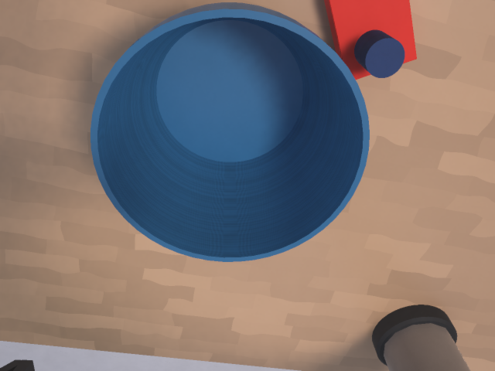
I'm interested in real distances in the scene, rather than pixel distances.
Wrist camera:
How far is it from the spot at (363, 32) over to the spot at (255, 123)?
10.4 centimeters
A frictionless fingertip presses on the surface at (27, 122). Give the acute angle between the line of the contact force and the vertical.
0 degrees
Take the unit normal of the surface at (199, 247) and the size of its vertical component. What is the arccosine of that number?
89 degrees
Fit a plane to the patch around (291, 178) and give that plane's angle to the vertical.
12 degrees
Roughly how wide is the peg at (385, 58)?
2.6 centimeters
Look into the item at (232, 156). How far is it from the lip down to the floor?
10.2 centimeters
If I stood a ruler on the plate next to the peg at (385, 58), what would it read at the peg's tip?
2.7 centimeters
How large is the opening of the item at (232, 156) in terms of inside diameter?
14.9 centimeters
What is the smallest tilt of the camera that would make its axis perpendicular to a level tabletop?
31 degrees
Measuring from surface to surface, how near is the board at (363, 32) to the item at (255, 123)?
1.9 centimeters
